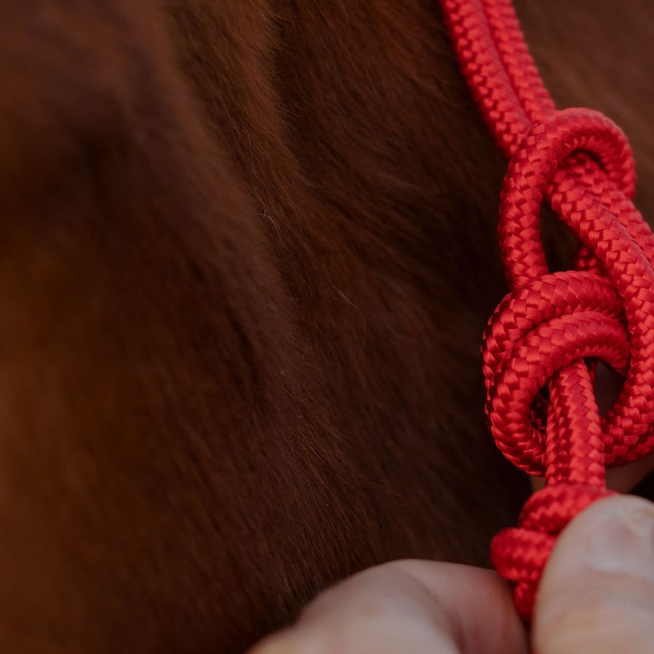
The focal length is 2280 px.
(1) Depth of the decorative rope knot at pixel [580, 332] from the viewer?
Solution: 35.3cm
